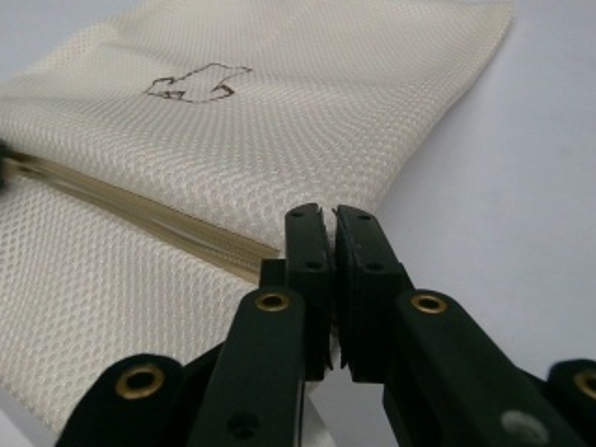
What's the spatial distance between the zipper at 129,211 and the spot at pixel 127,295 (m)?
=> 0.039 m
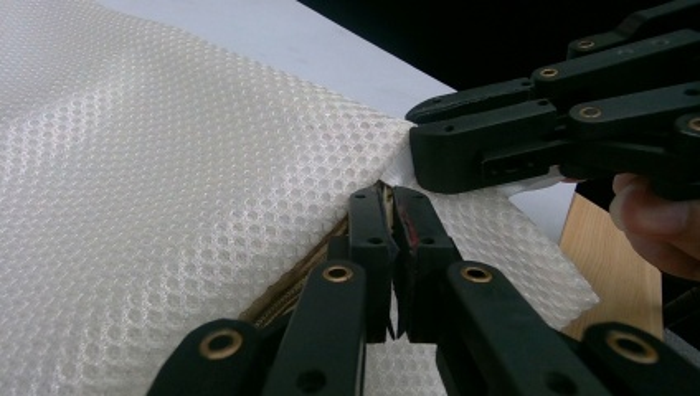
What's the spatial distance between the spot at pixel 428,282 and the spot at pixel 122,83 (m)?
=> 0.189 m
